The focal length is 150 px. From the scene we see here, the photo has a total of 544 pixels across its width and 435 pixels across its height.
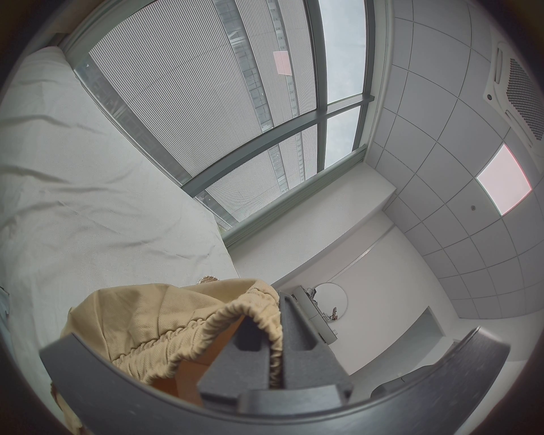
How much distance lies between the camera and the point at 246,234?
205.8 cm

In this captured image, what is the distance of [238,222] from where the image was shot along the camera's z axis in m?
1.999

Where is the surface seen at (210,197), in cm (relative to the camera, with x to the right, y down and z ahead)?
(-64.6, -21.1, 145.9)

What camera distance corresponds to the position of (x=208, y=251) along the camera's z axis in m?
0.949

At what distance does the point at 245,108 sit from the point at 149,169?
890mm

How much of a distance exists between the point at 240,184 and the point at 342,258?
7.047 feet

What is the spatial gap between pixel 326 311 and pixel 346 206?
5.836ft

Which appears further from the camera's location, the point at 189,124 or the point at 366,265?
the point at 366,265

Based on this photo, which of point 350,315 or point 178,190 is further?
point 350,315

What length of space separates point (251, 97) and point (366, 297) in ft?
10.433

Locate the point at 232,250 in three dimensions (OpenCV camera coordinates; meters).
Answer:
(-0.588, 0.487, 2.135)

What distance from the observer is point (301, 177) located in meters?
2.026

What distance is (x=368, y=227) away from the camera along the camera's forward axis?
2539 mm

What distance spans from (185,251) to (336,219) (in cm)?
194.2

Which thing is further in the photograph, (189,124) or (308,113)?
(308,113)

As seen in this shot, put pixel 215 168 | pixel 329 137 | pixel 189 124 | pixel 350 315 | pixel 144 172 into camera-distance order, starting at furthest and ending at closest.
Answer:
1. pixel 350 315
2. pixel 329 137
3. pixel 215 168
4. pixel 189 124
5. pixel 144 172

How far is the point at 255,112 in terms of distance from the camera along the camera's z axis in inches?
44.26

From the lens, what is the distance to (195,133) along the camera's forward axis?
996 millimetres

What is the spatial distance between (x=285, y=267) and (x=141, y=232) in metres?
1.711

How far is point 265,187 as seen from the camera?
1800 mm

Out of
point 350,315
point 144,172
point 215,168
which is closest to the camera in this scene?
point 144,172

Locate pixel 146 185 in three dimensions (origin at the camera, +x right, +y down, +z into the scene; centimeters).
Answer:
(-69.0, -17.6, 64.9)

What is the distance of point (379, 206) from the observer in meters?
2.136
